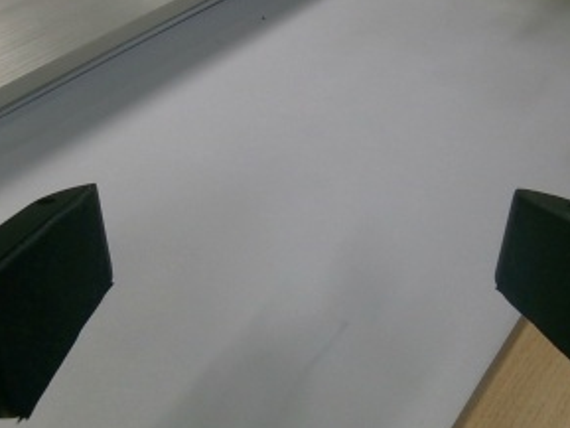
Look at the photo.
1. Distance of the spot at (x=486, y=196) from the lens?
The camera is separated from the spot at (x=486, y=196) by 7.5 inches.
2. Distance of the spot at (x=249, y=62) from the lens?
The camera is separated from the spot at (x=249, y=62) by 9.6 inches.
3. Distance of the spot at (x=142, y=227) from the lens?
The camera is separated from the spot at (x=142, y=227) by 6.9 inches.
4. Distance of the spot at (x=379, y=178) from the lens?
The camera is separated from the spot at (x=379, y=178) by 7.7 inches.
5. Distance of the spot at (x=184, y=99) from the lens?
The camera is separated from the spot at (x=184, y=99) by 8.8 inches.
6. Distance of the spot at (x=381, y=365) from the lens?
The camera is separated from the spot at (x=381, y=365) by 5.7 inches.
